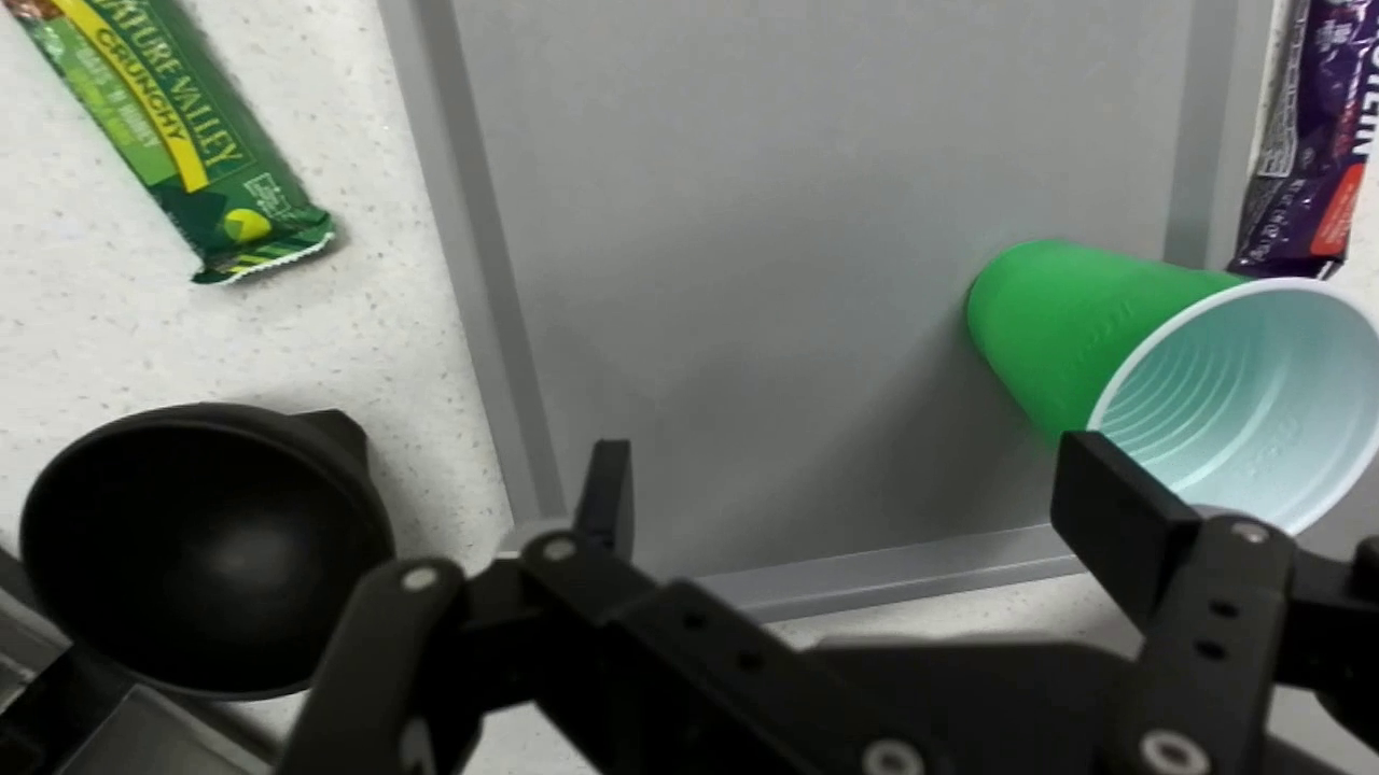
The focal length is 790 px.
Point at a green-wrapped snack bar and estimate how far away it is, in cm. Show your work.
Location: (163, 130)
Edges: (119, 155), (227, 81)
Apparent size = √((227 - 119)² + (155 - 81)²) = 131 px
True size ≈ 4.2 cm
Depth = focal length · true size / apparent size = 790 · 4.2 / 131 = 25.3 cm
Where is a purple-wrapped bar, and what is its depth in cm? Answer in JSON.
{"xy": [1308, 141], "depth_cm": 29.7}
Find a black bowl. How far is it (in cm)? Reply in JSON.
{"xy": [216, 559], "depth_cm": 32.9}
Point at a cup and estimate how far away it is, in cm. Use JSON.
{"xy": [1033, 313], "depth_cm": 27.3}
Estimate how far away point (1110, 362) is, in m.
0.22
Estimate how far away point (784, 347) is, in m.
0.33
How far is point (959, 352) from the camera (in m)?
0.34
